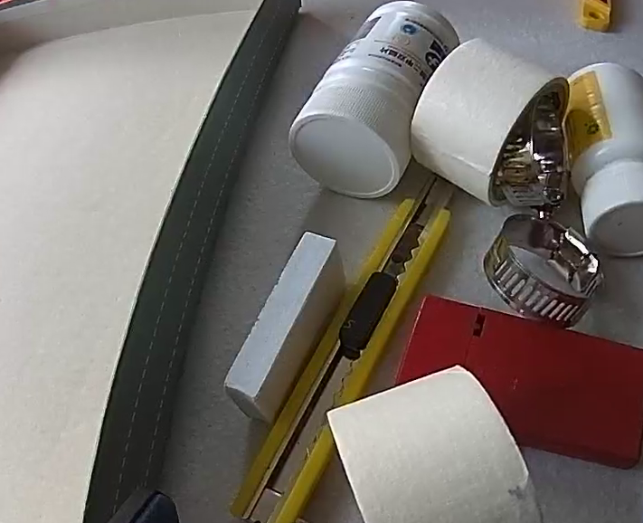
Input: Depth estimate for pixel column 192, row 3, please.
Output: 0.265 m or so.
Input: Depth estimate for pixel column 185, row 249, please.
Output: 0.160 m or so.
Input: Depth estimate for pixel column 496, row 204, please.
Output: 0.166 m or so.
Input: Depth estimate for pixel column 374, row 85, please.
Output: 0.166 m or so.
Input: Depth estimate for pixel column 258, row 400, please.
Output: 0.130 m or so.
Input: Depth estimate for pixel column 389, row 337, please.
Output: 0.153 m or so.
